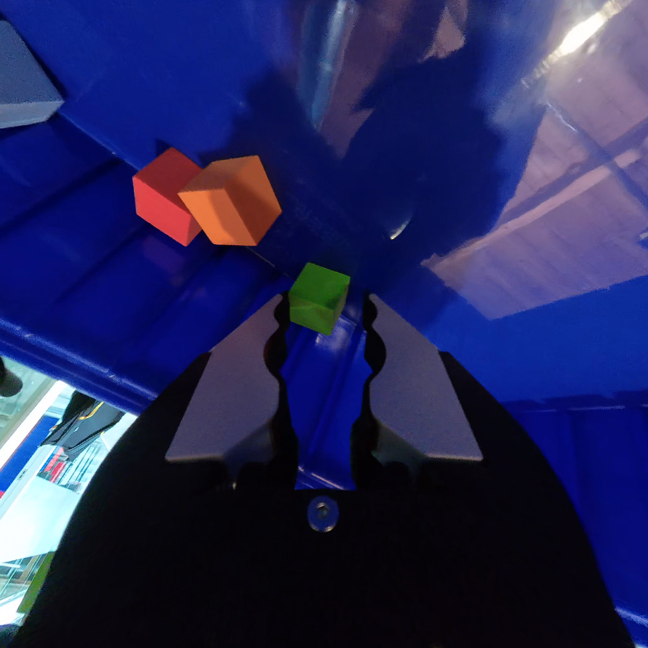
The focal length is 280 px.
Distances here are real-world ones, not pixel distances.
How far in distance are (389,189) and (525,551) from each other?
0.348 ft

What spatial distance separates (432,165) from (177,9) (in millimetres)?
91

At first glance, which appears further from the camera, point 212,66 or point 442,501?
point 212,66

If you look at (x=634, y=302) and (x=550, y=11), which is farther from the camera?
(x=634, y=302)

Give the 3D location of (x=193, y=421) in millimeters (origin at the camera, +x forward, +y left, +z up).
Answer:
(70, 33, -24)

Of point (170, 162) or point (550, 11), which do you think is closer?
point (550, 11)

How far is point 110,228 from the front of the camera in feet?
0.420

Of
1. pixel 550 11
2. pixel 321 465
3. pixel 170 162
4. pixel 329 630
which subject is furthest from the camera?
pixel 321 465

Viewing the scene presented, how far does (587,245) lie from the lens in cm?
9.5

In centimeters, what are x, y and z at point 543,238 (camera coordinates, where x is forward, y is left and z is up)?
(9.8, -7.8, 3.1)

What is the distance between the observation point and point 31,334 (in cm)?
10.4

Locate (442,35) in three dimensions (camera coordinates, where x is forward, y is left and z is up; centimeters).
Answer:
(6.8, -2.9, 7.2)

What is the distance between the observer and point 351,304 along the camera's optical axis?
0.556 ft

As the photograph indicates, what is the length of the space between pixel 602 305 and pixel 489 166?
0.254 feet

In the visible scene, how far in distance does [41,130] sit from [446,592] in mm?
212

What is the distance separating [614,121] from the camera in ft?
0.228

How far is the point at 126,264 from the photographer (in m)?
0.127

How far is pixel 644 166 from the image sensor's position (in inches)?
2.91

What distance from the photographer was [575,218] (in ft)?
0.294

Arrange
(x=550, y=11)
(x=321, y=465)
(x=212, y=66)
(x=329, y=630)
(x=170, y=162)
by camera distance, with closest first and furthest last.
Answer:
(x=329, y=630)
(x=550, y=11)
(x=212, y=66)
(x=170, y=162)
(x=321, y=465)

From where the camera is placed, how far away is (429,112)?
0.267 ft

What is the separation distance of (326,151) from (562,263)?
9.7 centimetres

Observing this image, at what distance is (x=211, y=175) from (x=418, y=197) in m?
0.080
